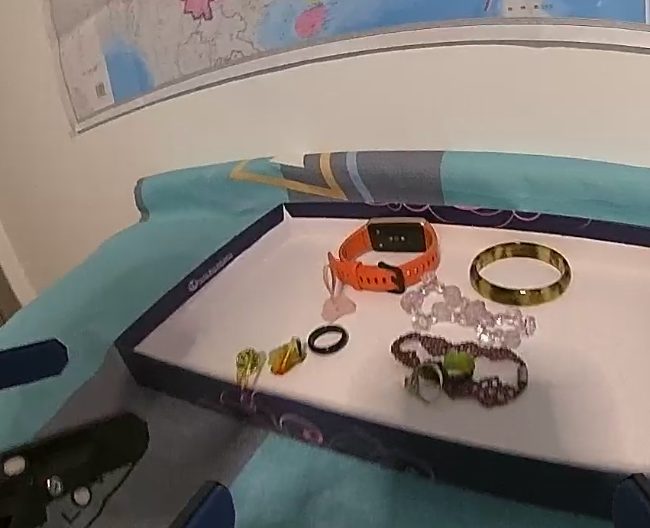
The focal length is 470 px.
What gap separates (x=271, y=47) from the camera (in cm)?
43.0

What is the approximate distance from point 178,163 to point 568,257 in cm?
48.8

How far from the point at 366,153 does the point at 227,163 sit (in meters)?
0.178

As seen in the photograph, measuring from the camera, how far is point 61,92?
2.209 feet

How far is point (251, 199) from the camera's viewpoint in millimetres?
506

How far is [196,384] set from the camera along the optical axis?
223 mm

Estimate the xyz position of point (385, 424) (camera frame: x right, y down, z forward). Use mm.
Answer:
(21, 57, 159)

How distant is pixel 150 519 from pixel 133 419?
0.083 metres

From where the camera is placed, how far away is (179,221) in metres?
0.543

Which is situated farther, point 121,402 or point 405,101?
point 405,101

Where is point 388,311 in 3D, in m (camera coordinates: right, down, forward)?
(0.037, 0.027, 0.269)

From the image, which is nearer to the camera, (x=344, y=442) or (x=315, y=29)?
(x=344, y=442)

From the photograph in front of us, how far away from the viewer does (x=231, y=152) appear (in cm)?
52.6

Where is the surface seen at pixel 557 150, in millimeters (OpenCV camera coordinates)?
(175, -96, 328)

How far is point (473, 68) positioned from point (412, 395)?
265 millimetres

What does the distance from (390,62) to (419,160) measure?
9.1 centimetres

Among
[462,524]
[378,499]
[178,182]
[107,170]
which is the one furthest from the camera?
[107,170]

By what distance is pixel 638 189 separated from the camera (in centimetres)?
28.5

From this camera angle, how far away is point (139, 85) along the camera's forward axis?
0.559 m

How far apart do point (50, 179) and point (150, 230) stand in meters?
0.486

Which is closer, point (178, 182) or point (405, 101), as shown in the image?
point (405, 101)

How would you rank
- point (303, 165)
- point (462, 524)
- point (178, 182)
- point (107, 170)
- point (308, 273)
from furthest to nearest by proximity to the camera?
point (107, 170)
point (178, 182)
point (303, 165)
point (308, 273)
point (462, 524)

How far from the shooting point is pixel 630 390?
173 millimetres
